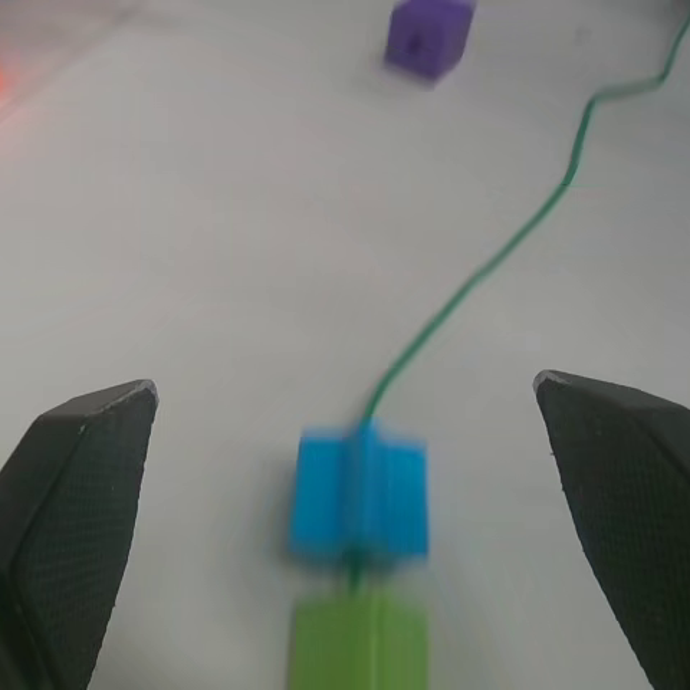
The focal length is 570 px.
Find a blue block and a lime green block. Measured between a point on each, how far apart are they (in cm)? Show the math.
Blue block: at (361, 496), depth ≈ 13.3 cm
Lime green block: at (357, 644), depth ≈ 11.9 cm
Offset in the image plane ≈ 2.8 cm
Depth offset = 13.3 - 11.9 = 1.4 cm
Distance = √(offset in the image plane² + depth offset²) = √(2.8² + 1.4²) = 3.1 cm
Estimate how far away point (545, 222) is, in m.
0.219
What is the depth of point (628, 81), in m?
0.274
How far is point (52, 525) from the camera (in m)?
0.063
